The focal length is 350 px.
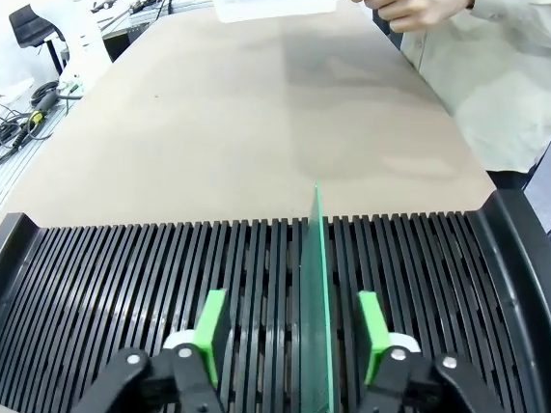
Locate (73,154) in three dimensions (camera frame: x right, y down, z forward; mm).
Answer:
(-283, -73, 423)

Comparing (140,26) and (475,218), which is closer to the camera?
(475,218)

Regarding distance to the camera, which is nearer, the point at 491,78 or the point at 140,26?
the point at 491,78

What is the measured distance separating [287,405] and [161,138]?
0.345 metres

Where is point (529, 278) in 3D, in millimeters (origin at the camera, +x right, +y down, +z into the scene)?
(170, 48, 183)

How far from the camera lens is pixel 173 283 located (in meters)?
0.238

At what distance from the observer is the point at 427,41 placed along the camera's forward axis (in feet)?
1.429

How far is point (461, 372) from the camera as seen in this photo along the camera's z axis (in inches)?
3.51

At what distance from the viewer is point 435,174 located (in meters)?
0.317

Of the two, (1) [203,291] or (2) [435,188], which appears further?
(2) [435,188]

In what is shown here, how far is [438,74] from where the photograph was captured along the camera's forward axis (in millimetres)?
439

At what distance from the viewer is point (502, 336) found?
0.178 metres

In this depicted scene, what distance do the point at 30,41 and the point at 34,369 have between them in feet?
9.512

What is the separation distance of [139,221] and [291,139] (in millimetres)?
185

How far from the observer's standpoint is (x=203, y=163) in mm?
365

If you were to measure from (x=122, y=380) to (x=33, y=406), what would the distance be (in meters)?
0.174

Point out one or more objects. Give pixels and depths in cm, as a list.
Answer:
- black rack (123, 290): 23.6 cm

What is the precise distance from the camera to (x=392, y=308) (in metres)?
0.207
